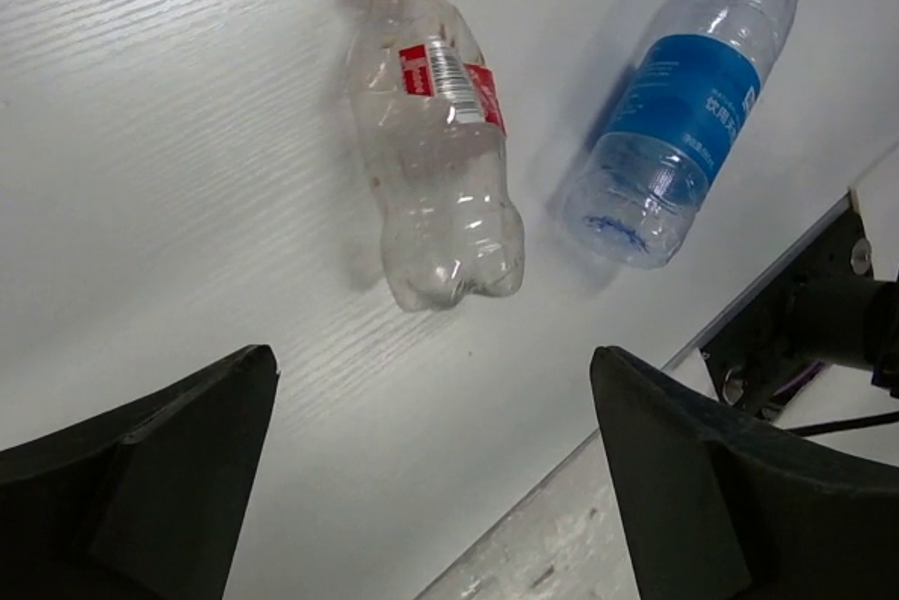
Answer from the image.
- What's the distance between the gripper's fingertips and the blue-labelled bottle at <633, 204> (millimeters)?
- 173 millimeters
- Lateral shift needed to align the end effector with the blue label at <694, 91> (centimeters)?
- 12.3 centimeters to the right
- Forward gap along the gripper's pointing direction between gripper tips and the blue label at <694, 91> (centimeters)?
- 17.3 centimeters
